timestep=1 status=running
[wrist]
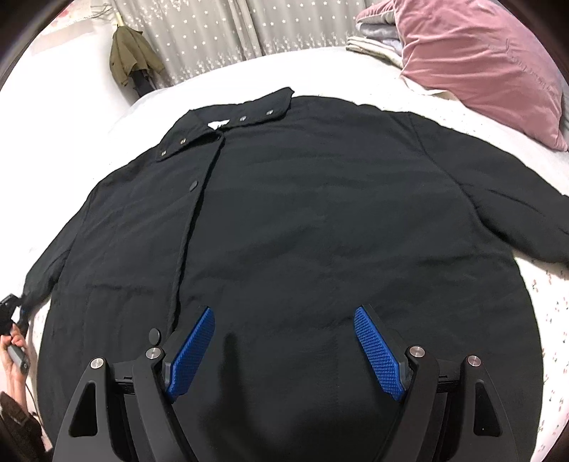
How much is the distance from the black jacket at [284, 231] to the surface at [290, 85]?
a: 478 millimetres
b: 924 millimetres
a
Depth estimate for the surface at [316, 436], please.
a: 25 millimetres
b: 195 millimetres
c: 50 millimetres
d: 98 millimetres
d
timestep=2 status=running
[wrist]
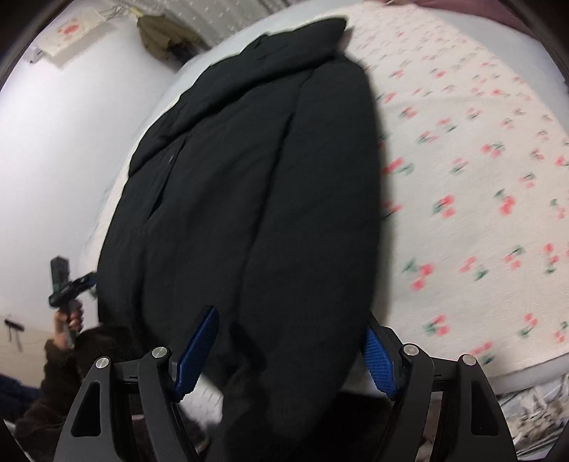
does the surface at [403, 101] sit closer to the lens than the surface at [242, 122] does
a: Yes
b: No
a
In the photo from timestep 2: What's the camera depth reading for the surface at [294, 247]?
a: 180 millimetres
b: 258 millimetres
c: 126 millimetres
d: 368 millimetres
c
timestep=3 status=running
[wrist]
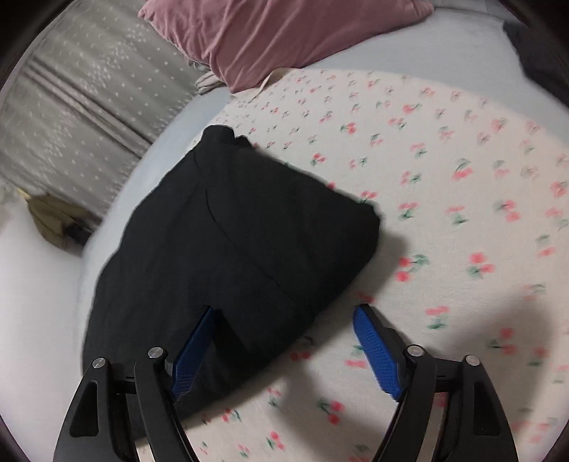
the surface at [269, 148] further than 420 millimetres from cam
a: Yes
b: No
b
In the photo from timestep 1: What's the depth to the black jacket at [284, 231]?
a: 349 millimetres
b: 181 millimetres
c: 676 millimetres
b
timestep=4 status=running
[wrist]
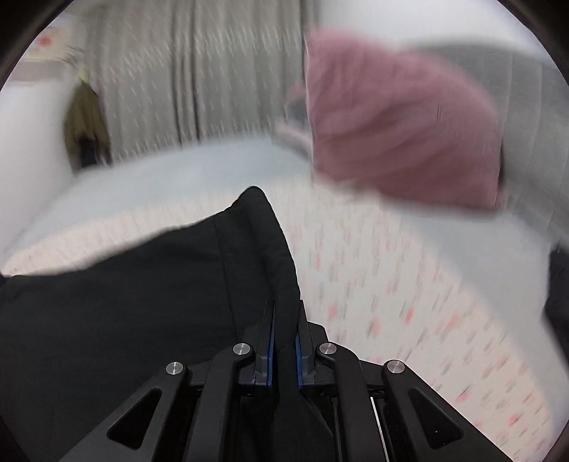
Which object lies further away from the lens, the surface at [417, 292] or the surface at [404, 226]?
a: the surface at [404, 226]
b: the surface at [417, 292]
a
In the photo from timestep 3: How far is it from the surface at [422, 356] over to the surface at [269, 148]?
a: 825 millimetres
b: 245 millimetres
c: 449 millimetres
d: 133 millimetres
b
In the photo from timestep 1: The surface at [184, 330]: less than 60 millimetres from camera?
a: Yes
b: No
b
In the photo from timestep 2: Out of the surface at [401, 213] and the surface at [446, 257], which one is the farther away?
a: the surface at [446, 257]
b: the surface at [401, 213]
b
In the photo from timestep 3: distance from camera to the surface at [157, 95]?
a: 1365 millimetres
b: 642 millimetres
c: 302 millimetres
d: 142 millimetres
a
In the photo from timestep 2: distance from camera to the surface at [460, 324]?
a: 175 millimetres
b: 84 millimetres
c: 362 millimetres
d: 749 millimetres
b
